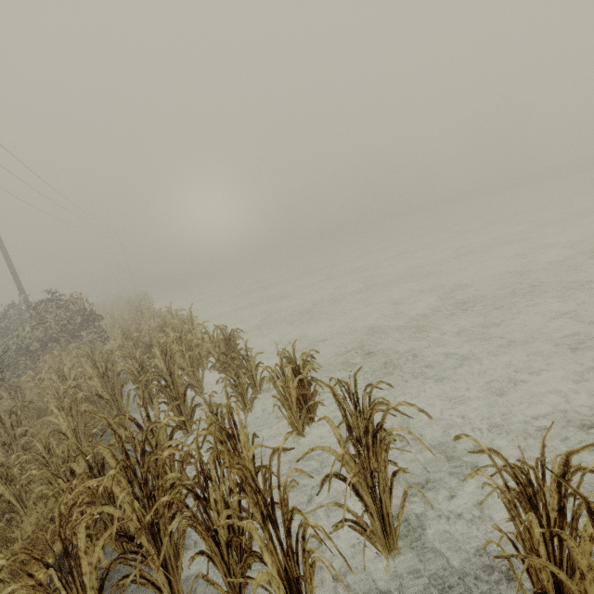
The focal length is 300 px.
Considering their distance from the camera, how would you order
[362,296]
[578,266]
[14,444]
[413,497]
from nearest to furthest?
[413,497] < [14,444] < [578,266] < [362,296]

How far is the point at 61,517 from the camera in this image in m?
2.28

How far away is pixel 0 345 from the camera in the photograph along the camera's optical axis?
39.4 ft

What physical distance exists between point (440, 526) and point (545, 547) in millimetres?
1640

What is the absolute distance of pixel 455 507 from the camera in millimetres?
3191

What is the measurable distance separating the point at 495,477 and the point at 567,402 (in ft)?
5.84

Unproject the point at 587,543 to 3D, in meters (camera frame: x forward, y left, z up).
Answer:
(1.55, -1.52, -1.29)

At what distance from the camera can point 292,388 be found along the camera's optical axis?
460 cm

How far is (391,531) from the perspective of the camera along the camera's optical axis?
276cm

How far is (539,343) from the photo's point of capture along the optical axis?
5.64 metres

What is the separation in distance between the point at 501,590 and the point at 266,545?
2.04 m

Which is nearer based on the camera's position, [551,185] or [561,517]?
[561,517]

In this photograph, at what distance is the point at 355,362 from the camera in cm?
695

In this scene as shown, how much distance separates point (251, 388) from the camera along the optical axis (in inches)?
256

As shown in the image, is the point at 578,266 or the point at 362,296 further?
the point at 362,296

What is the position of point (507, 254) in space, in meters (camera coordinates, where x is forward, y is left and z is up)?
(12.26, -8.68, 1.74)

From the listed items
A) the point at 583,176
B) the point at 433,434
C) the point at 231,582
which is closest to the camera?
the point at 231,582

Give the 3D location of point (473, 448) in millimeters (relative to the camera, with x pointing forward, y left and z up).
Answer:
(3830, -2280, -1957)

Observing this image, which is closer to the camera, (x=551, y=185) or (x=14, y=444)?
(x=14, y=444)
